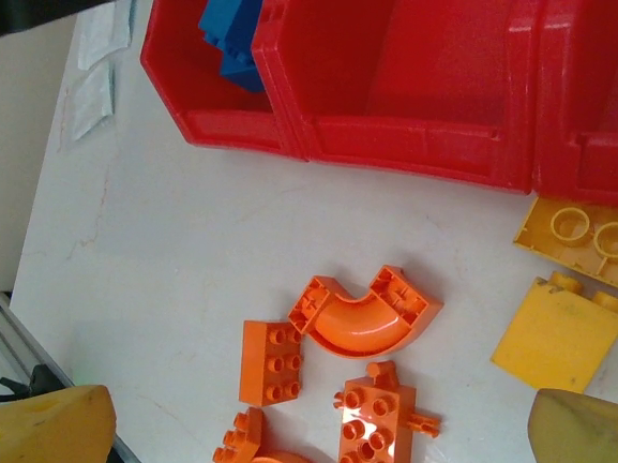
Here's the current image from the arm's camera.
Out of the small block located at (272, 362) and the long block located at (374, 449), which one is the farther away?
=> The small block.
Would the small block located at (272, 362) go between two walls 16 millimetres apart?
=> Nope.
